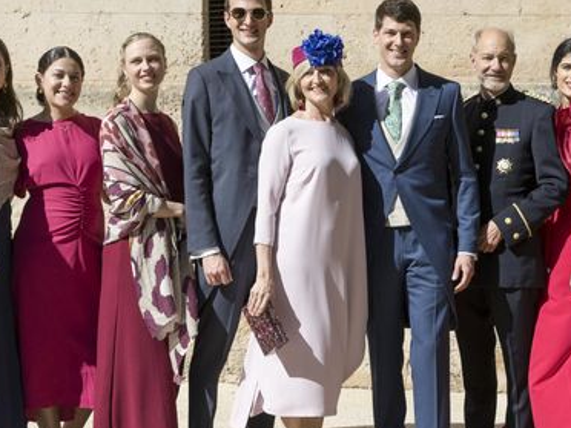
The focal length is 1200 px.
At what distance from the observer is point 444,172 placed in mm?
4760

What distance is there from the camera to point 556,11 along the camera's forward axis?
269 inches

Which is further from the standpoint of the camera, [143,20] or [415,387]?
[143,20]

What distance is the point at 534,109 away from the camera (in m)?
4.87

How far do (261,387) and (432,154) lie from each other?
3.73ft

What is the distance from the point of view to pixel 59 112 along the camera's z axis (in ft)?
16.0

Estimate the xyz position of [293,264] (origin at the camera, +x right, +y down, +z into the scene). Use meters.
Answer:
(0.03, 0.20, 4.61)

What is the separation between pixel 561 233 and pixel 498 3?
2.36 m

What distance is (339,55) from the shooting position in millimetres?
4599

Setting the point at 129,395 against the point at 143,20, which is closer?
the point at 129,395

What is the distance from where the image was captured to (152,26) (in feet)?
22.7

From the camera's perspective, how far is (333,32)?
6.86m

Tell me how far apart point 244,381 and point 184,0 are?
2.87m

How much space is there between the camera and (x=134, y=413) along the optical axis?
15.3 feet

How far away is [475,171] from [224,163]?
39.4 inches

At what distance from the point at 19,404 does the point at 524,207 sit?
215cm

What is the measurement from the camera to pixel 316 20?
688 centimetres

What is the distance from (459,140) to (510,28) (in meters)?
2.34

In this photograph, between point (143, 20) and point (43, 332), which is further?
point (143, 20)

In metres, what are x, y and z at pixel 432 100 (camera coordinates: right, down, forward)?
(0.58, -0.45, 4.73)

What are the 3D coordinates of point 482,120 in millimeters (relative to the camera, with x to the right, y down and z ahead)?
(819, -389, 4942)
